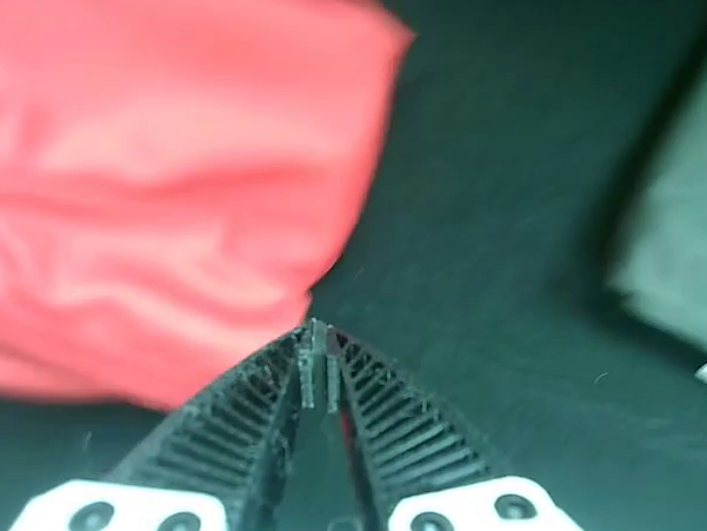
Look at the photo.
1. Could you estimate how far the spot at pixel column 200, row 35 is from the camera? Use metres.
0.240m
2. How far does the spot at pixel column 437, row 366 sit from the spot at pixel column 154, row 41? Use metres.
0.200m
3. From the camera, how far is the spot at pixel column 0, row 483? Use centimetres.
25.2cm
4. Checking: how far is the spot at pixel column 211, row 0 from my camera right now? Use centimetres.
23.8cm
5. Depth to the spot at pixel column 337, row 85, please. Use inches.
9.6in
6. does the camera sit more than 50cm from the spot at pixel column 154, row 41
No
